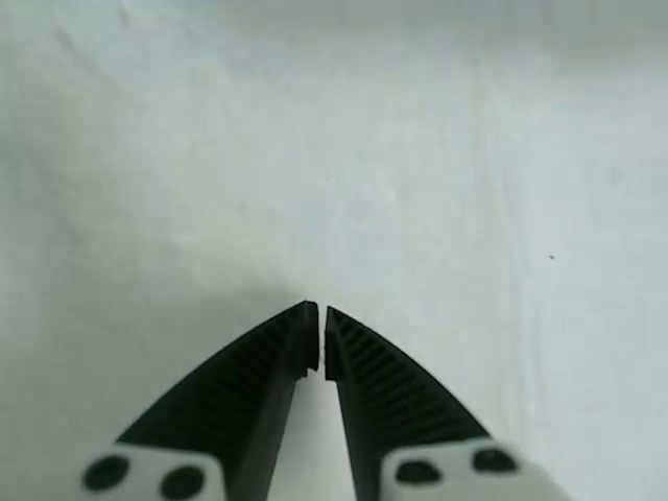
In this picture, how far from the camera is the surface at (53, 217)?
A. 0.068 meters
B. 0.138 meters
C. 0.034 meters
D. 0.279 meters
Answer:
B.
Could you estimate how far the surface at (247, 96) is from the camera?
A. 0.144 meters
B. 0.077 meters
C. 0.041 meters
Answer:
A.
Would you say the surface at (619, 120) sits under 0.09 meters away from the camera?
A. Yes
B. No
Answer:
B.
